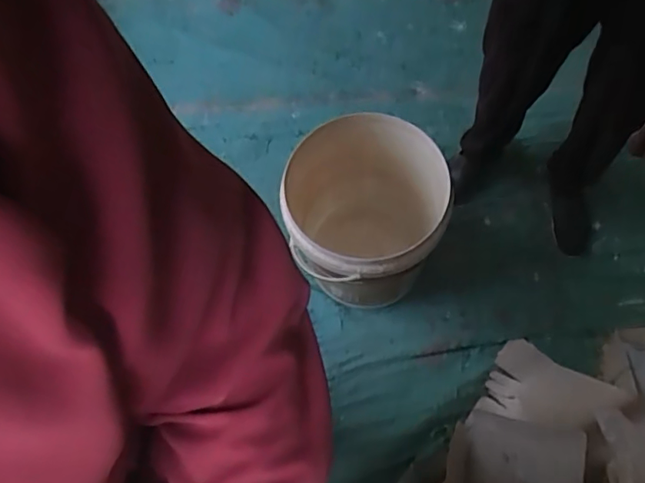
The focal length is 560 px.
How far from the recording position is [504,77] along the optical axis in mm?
999

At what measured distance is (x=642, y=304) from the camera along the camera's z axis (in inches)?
47.54

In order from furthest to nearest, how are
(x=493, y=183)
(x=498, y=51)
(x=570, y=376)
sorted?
(x=493, y=183) > (x=570, y=376) > (x=498, y=51)

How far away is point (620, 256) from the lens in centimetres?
127.7

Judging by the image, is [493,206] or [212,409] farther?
[493,206]

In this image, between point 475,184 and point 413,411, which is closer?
point 413,411

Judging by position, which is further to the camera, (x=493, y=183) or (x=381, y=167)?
(x=493, y=183)

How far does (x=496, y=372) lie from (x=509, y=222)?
0.371m

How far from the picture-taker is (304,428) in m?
0.308

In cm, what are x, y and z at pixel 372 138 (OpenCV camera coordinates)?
(10.2, -21.0, 112.4)

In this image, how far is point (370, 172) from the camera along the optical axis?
122.3cm

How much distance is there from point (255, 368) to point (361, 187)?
100.1 centimetres

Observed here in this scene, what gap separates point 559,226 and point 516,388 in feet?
1.256

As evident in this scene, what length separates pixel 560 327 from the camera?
126.6cm

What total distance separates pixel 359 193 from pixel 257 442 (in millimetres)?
1030

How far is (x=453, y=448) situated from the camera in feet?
3.677

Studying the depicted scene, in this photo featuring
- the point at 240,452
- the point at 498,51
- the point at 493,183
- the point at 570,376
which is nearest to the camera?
the point at 240,452

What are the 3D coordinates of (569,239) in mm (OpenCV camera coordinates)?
(569, -3, 1255)

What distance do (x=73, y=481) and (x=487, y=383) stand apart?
1070 millimetres

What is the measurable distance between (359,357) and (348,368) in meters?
0.034

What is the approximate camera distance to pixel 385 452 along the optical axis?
1.137 metres

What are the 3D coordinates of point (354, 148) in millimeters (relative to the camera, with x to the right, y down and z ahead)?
(69, -198, 1178)

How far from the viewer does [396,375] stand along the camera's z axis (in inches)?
48.27
